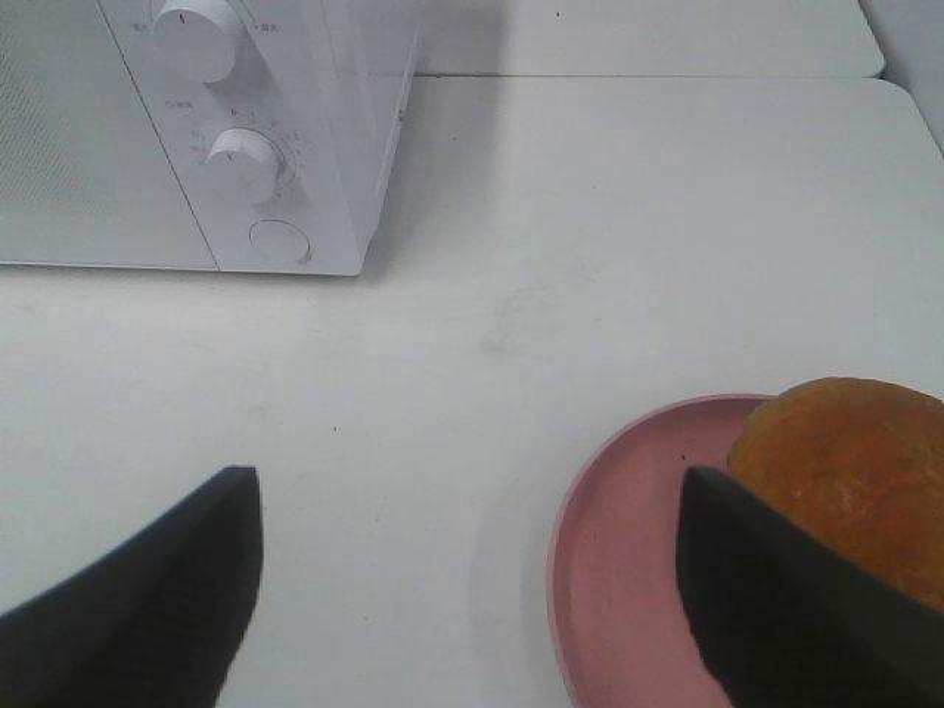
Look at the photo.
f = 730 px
1. How much should the claw move across and up or down to aim at the pink plate @ (627,652)? Give it in metres.
0.071 m to the right; 0.178 m down
2. How much do I need to move up or down, in my own frame, to center the gripper on the round button @ (198,33)? Give it in metres.
0.076 m up
3. In the image from the wrist camera, what shift lines the gripper up on the timer knob @ (244,162)? Give it in metres.
0.109 m to the left; 0.016 m up
4. The round button @ (198,33), left of the hand or right of it?
Left
5. depth from camera for the pink plate @ (627,652)
Give it in metres.
~0.326 m
